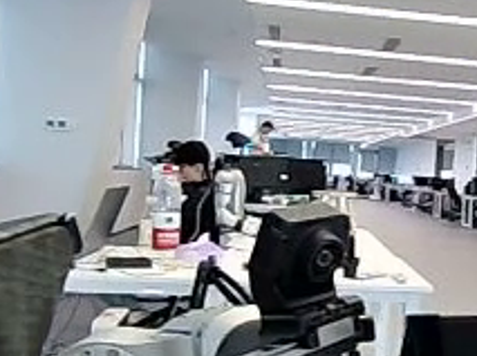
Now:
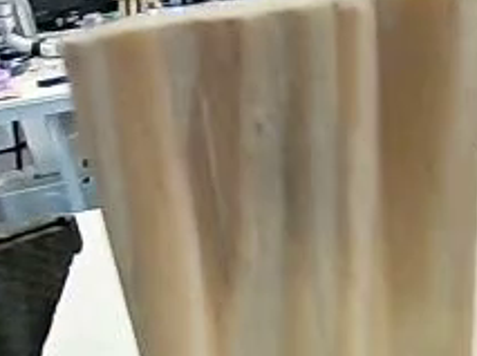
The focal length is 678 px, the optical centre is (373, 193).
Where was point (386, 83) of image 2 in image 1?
out of view
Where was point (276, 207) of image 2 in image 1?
out of view
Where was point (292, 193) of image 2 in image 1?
out of view
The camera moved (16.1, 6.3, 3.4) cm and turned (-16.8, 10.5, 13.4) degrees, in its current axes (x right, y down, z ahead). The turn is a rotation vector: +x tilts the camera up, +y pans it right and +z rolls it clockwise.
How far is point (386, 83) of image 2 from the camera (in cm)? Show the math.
Match in image 1: out of view, so can't triangulate
Depth ≈ 7.4 cm
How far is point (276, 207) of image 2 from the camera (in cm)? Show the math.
Match in image 1: out of view, so can't triangulate
Depth ≈ 8.0 cm
